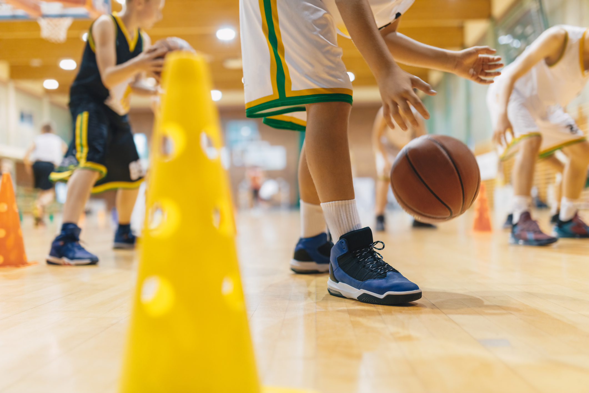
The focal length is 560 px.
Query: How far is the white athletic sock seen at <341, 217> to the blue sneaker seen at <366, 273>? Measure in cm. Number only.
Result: 15
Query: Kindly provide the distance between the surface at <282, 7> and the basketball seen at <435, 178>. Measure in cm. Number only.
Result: 64
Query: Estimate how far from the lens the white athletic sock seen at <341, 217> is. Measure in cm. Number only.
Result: 144
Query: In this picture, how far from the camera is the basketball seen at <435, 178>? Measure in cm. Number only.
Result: 162
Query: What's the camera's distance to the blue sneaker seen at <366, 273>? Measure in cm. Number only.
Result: 140
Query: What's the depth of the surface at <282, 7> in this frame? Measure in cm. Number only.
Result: 147
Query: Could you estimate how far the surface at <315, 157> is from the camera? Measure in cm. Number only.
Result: 144
